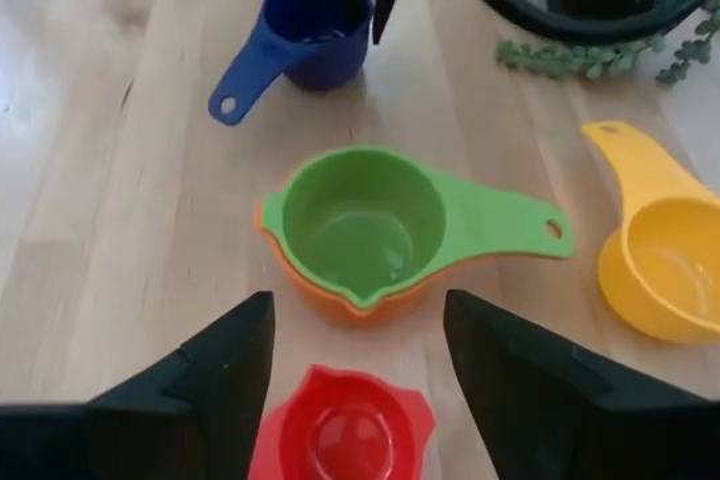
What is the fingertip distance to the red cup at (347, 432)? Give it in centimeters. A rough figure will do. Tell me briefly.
About 11 centimetres from the red cup at (347, 432).
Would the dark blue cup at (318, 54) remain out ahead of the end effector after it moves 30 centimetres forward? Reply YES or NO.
NO.
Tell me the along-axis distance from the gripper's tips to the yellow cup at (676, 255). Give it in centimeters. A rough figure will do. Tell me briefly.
12 centimetres forward.
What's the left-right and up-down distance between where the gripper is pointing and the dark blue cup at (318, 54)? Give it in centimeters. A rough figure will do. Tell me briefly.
Correction is 2 centimetres to the left and 7 centimetres up.
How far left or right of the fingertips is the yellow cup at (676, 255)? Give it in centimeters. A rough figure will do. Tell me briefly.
Approximately 18 centimetres to the right.
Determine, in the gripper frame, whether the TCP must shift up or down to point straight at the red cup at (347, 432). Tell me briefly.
It's down.
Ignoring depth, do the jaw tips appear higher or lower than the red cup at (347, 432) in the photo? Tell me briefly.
In the photo, the jaw tips appear higher than the red cup at (347, 432).
